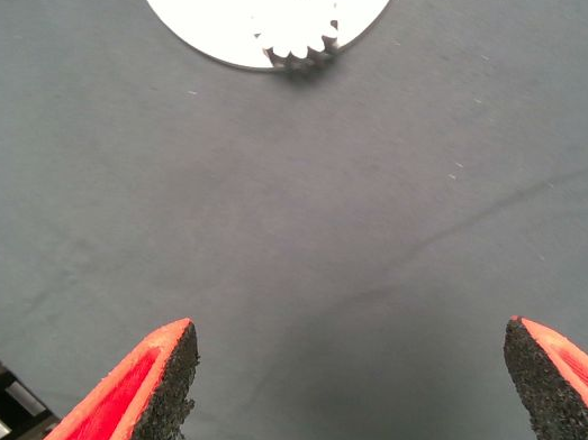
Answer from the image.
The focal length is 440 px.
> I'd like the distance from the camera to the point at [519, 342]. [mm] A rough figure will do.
89 mm
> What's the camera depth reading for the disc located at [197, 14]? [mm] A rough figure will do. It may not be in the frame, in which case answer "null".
219 mm
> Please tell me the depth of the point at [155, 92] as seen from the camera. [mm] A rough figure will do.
229 mm
